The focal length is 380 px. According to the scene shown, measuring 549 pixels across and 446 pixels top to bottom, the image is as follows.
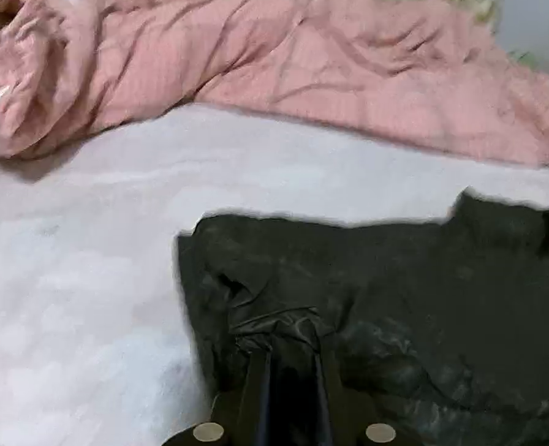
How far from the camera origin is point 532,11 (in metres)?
1.017

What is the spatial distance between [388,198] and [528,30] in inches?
52.18

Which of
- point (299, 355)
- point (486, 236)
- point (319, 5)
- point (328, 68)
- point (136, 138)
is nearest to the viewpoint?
point (299, 355)

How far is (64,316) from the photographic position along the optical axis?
8.39 inches

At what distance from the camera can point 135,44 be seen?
17.71 inches

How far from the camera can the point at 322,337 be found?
136 millimetres

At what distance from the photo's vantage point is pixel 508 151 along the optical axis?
46.8 cm

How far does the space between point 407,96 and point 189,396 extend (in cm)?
47.9

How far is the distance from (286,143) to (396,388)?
0.351 metres

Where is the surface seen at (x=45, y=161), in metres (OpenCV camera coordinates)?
(-0.271, -0.079, 0.385)

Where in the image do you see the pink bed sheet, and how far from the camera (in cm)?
(14,332), 19.6 cm

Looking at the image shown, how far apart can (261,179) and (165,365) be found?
0.222 metres

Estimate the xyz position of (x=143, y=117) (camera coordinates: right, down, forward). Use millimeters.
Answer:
(-176, -144, 471)

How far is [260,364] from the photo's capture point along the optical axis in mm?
106

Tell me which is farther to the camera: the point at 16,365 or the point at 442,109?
the point at 442,109

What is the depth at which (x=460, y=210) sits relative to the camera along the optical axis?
0.313m

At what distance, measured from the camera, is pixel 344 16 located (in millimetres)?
603

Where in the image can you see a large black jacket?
(473, 320)

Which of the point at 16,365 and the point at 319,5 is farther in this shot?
the point at 319,5
